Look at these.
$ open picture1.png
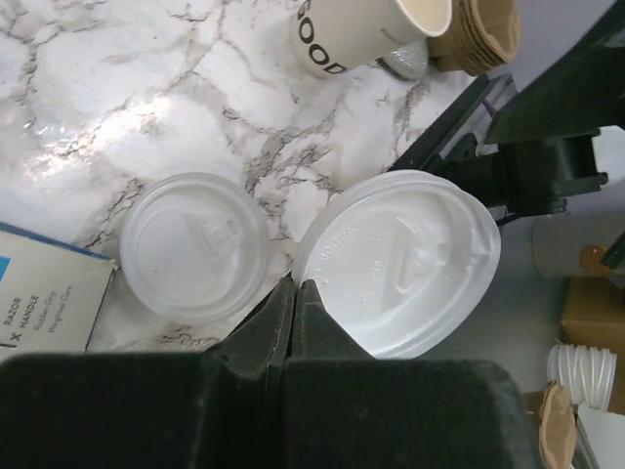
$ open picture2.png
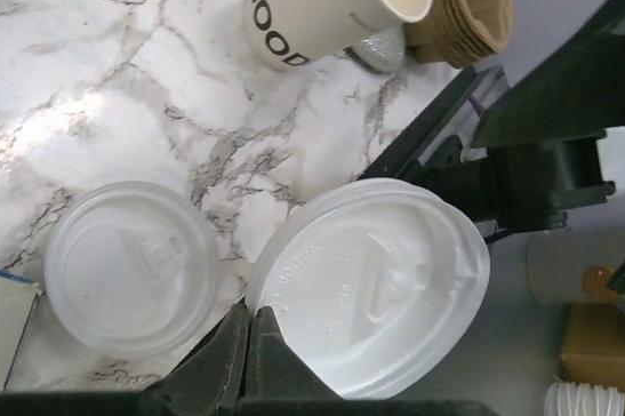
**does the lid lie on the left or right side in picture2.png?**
left

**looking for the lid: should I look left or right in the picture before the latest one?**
left

